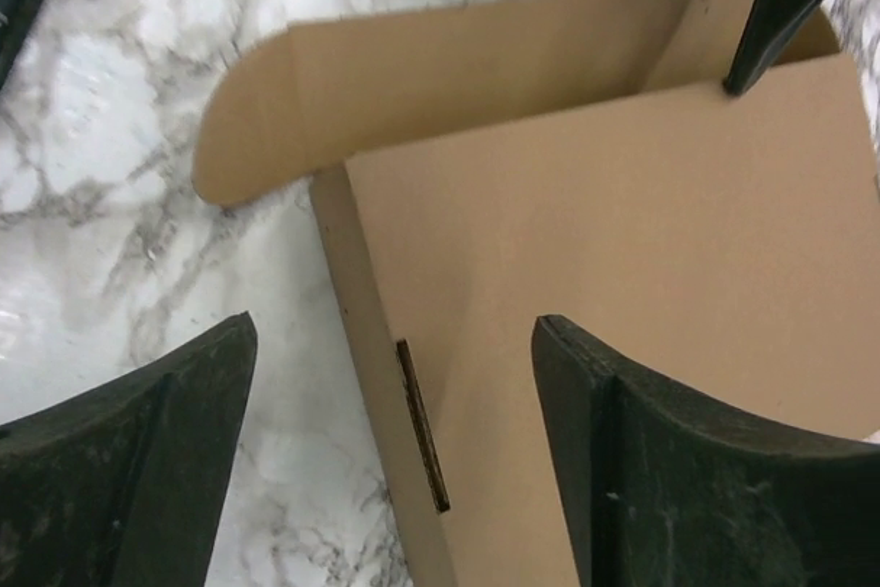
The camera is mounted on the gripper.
Relative to my fingers, the cardboard @ x=698, y=223 is on my right.
Moving straight along its axis, the tool tip reaches the level of the cardboard @ x=698, y=223 after 7.2 cm.
